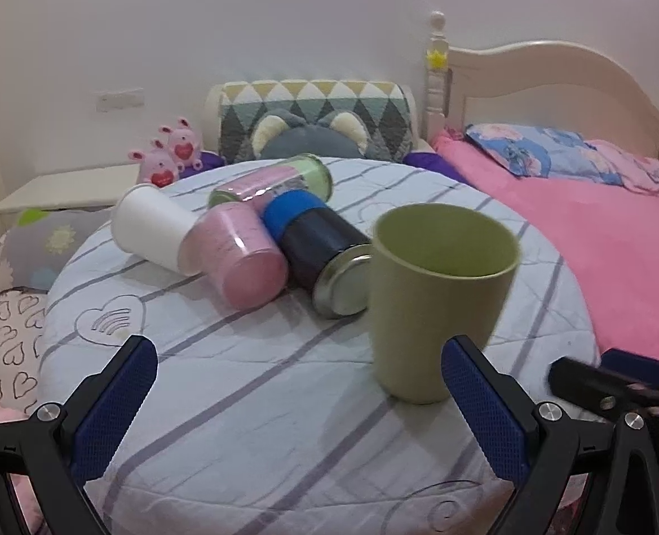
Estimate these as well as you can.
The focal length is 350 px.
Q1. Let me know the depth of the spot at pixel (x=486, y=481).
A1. 15.4 centimeters

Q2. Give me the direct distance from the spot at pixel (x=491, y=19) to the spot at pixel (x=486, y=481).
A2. 152.0 centimeters

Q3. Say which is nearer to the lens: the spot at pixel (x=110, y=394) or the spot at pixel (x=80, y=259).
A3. The spot at pixel (x=110, y=394)

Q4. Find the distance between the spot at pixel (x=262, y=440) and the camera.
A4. 17.3 centimeters

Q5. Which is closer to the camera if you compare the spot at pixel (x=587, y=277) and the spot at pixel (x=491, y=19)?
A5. The spot at pixel (x=587, y=277)

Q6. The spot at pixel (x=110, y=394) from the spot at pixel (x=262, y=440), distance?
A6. 11.8 centimeters

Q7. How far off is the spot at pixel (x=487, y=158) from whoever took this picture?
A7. 108.2 centimeters

